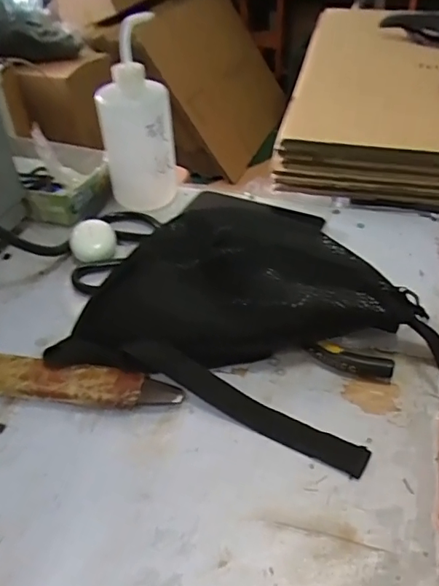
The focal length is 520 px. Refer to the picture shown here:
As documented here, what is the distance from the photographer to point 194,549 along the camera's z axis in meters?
0.321

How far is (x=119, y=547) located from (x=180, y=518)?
4.2 cm

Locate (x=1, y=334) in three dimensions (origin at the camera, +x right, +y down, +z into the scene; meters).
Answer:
(-0.202, 0.038, 0.477)

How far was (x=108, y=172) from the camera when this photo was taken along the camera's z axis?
0.635m

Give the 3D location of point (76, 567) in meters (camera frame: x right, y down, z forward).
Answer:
(-0.088, 0.169, 0.316)

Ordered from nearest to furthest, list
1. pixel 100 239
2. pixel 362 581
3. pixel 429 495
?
pixel 362 581, pixel 429 495, pixel 100 239

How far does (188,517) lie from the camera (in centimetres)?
33.6

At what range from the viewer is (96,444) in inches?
15.02

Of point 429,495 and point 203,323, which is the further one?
point 203,323

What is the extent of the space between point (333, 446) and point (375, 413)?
0.151 feet

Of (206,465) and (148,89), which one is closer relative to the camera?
(206,465)

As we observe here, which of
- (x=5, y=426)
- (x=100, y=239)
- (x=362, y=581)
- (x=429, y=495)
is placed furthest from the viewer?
(x=100, y=239)

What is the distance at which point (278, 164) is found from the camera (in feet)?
2.078

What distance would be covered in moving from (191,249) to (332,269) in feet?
0.392

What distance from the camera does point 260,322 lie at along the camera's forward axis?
1.351ft

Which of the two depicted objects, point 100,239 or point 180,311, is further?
point 100,239

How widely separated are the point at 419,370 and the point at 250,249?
0.171 m

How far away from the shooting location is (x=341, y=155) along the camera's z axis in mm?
602

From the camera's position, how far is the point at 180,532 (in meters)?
0.329

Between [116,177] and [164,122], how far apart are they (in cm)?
9.4

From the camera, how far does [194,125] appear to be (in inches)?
91.82

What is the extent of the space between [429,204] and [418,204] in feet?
0.037

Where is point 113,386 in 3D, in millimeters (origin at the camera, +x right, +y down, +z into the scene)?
(-83, 73, 403)
